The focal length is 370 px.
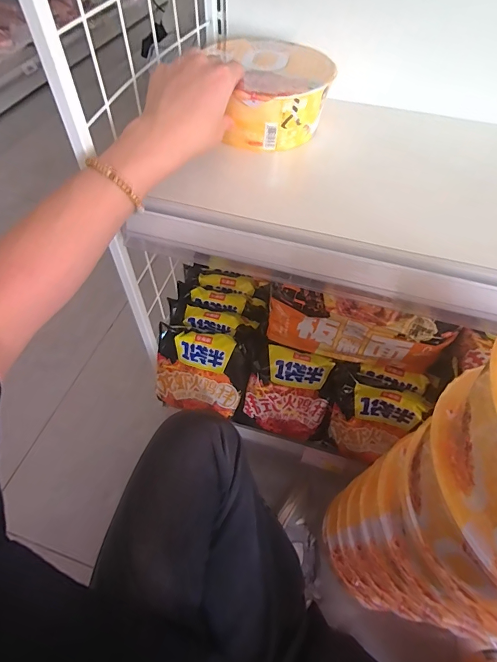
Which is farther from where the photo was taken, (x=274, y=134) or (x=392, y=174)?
(x=392, y=174)

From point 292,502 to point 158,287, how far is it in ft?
1.31

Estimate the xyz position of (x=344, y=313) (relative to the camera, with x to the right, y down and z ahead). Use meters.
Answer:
(0.122, -0.022, 0.472)

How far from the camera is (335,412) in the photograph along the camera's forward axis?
0.56 metres

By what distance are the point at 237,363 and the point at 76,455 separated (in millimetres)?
440

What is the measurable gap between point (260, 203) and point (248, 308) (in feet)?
0.56

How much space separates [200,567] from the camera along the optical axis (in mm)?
459

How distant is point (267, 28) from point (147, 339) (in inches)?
17.70

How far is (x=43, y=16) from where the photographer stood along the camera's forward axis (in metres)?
0.25

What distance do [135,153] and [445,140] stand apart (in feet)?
1.39

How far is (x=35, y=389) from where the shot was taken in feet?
2.55

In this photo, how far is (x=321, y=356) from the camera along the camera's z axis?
1.864ft

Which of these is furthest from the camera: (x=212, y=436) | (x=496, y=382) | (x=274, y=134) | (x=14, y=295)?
(x=212, y=436)

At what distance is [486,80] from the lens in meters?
0.45

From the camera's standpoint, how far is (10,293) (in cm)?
27.8

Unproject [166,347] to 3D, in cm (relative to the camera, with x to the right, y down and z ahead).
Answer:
(-13.1, 2.6, 59.2)

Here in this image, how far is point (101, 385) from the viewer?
835 millimetres

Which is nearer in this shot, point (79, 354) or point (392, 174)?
point (392, 174)

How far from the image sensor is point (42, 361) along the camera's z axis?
79.6cm

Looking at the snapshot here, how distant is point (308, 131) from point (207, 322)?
0.31 meters

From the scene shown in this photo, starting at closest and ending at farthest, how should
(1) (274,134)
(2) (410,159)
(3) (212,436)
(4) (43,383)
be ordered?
(1) (274,134) → (3) (212,436) → (2) (410,159) → (4) (43,383)

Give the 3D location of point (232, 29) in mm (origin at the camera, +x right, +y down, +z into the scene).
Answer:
(-22, -396, 490)
